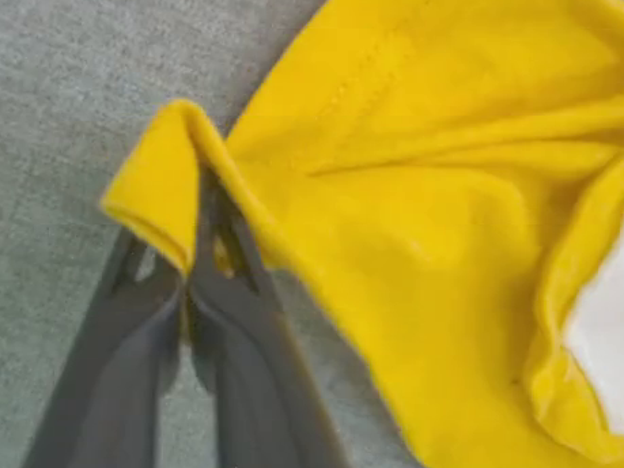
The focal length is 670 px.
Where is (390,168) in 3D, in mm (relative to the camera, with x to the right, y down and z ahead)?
(15, -13, 135)

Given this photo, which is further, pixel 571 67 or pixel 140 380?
pixel 571 67

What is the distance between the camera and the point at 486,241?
0.460 feet

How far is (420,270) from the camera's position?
0.436 ft

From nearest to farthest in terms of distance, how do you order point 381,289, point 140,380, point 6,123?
1. point 140,380
2. point 6,123
3. point 381,289

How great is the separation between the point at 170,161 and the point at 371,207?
0.047 m

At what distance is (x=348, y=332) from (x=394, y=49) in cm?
5.4

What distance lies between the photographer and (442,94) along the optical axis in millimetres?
136

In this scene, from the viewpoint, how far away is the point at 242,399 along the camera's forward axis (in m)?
0.071

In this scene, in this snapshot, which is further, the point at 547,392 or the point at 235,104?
the point at 547,392

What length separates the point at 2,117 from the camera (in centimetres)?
10.5

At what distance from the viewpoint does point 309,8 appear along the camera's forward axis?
128 mm

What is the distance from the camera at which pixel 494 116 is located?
141 millimetres

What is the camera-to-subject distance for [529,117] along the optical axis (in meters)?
0.143

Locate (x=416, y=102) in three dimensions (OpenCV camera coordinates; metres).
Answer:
(0.020, -0.026, 0.134)

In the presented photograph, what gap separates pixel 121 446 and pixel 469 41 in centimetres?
10.3

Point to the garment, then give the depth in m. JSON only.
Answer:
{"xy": [515, 223], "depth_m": 0.142}
